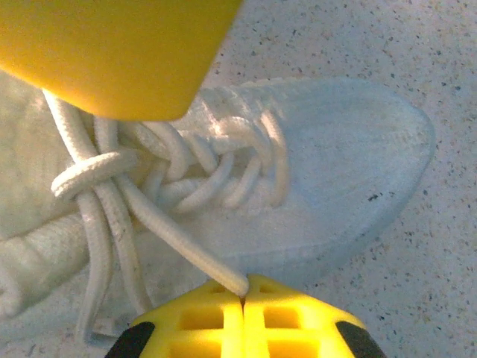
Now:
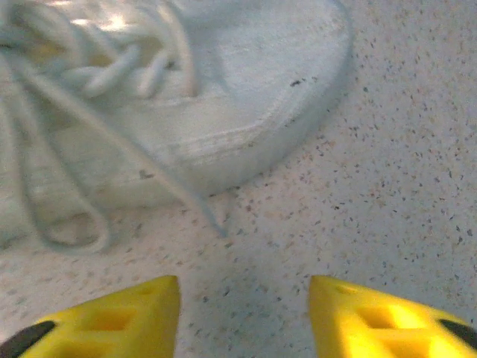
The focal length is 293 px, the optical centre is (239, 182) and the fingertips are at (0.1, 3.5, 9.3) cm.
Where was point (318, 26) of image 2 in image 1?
[401, 136]
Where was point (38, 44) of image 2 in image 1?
[143, 160]
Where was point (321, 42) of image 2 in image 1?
[402, 153]
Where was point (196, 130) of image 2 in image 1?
[271, 240]
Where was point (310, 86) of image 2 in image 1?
[386, 200]
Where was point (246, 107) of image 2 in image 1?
[323, 220]
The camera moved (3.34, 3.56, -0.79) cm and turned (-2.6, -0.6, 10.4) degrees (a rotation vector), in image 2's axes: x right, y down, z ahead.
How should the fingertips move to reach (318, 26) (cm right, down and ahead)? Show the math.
Same point in image 1: (401, 136)
Lens distortion: small
Corrected for the turn = (401, 136) rotated by (2.6, 0.6, -10.4) degrees = (394, 93)
Shift in x = 394 − 318 = 76 px
Pixels from centre = 394 − 239 = 155 px
Depth = (focal length × move right − pixels from centre × move ahead) / shift = (293 × 3.34 − 155 × (-0.79)) / 76 = (978.62 − (-122.45)) / 76 = 1101.07 / 76 = 14.5 cm
Right of the camera = (x − centre x) × depth / focal length = (318 − 239) × 14.5 / 293 = 3.9 cm
Down from the camera = (y − centre y) × depth / focal length = (26 − 182) × 14.5 / 293 = -7.7 cm
From the fingertips = (right, down, depth) − fingertips = (3.9, -7.7, 14.5) − (0.1, 3.5, 9.3) = (3.8, -11.2, 5.2) cm
Between the fingers? no
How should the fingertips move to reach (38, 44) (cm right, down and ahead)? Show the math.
Same point in image 1: (143, 160)
Lens distortion: small
Corrected for the turn = (143, 160) rotated by (2.6, 0.6, -10.4) degrees = (142, 164)
Shift in y = 164 − 44 = 120 px
Pixels from centre = 164 − 182 = -18 px
Depth = (focal length × move down − pixels from centre × move ahead) / shift = (293 × 3.56 − (-18) × (-0.79)) / 120 = (1043.08 − 14.22) / 120 = 1028.86 / 120 = 8.6 cm
Right of the camera = (x − centre x) × depth / focal length = (38 − 239) × 8.6 / 293 = -5.9 cm
Down from the camera = (y − centre y) × depth / focal length = (44 − 182) × 8.6 / 293 = -4.1 cm
From the fingertips = (right, down, depth) − fingertips = (-5.9, -4.1, 8.6) − (0.1, 3.5, 9.3) = (-6.0, -7.6, -0.7) cm
Between the fingers? no
